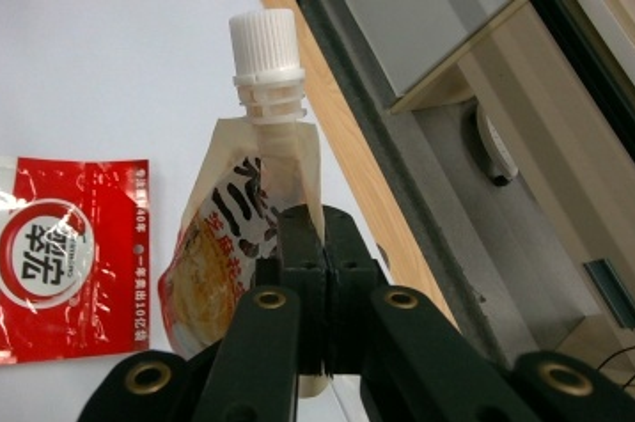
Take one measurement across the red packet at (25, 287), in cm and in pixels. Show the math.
True span ~ 15.3 cm
Edge pixels: (25, 158), (25, 360)
Span in pixels = 360 - 158 = 202 px
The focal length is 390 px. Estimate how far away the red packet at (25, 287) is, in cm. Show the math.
Depth = focal length * true span / span in pixels = 390 * 15.3 / 202 = 29.5 cm
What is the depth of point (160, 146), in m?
0.369
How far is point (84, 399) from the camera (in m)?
0.269
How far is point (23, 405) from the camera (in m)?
0.252
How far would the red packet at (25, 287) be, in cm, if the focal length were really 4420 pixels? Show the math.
Depth = focal length * true span / span in pixels = 4420 * 15.3 / 202 = 334.8 cm
